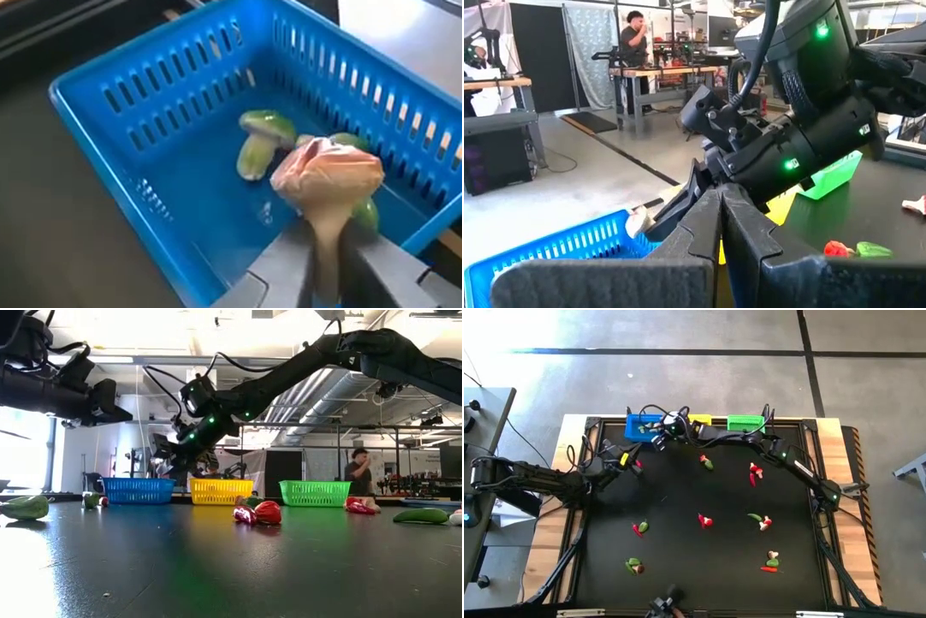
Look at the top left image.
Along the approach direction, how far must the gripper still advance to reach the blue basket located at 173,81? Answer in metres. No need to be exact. 0.12
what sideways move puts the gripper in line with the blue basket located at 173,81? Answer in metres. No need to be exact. left: 0.07
